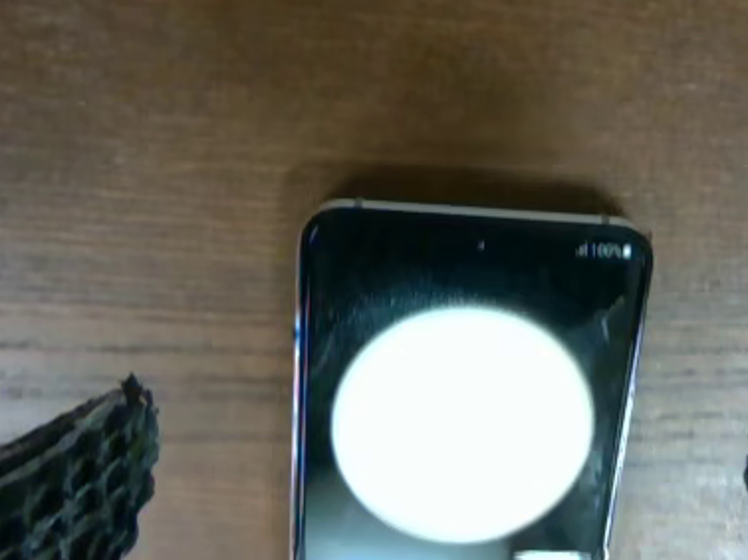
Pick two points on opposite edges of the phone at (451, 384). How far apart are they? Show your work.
Real span ≈ 7.1 cm
Endpoints: (296, 380), (631, 389)
Apparent span = sqrt((631 - 296)^2 + (389 - 380)^2) = 335 px
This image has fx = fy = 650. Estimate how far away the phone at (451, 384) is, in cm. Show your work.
Distance = focal length * real span / apparent span = 650 * 7.1 / 335 = 13.8 cm
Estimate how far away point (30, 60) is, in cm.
12.7
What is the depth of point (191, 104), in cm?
13.0
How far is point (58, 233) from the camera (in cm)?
13.3
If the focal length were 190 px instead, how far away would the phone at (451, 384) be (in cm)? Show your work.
Distance = focal length * real span / apparent span = 190 * 7.1 / 335 = 4.0 cm
